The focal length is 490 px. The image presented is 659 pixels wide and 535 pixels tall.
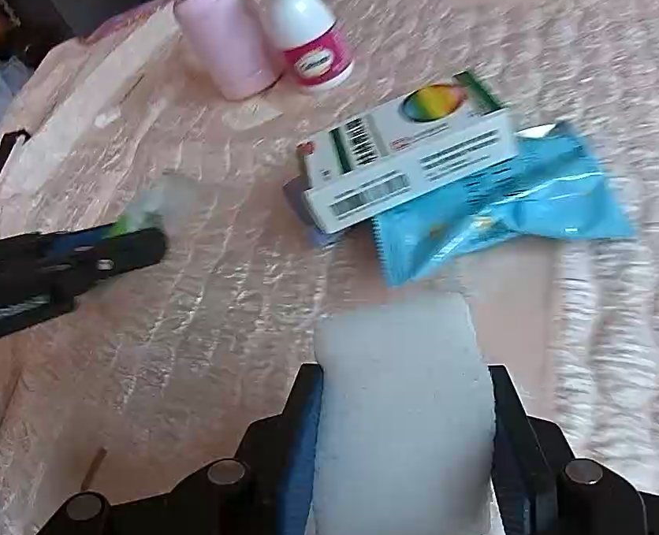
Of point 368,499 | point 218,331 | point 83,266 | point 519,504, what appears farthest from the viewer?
point 218,331

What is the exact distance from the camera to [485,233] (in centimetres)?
21.5

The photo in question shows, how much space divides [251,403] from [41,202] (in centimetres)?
41.2

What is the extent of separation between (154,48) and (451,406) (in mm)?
718

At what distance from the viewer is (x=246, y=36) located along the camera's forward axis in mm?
368

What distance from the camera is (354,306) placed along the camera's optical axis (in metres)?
0.238

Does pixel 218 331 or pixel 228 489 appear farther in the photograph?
pixel 218 331

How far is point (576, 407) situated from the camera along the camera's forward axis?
16.6 centimetres

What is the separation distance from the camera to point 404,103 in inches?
9.31

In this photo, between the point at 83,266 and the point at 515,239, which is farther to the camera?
the point at 515,239

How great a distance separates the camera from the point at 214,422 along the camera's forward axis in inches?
9.12

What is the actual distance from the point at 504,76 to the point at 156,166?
0.967 ft

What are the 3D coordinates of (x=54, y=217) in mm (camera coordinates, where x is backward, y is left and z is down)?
(-444, 286, -49)

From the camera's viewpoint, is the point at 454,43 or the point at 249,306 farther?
the point at 454,43

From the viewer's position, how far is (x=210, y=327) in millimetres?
270

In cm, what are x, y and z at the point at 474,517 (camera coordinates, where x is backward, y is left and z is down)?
(-8.3, -2.7, 4.9)

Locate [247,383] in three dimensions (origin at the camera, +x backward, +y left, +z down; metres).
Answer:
(-0.237, 0.042, 0.058)

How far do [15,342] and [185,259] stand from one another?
0.198m

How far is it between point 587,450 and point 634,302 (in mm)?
68

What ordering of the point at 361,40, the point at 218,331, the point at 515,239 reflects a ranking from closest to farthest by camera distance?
the point at 515,239 → the point at 218,331 → the point at 361,40

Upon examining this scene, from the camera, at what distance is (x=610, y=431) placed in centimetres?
15.4

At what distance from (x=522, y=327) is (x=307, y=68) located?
25.6cm

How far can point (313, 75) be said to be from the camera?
0.353 metres
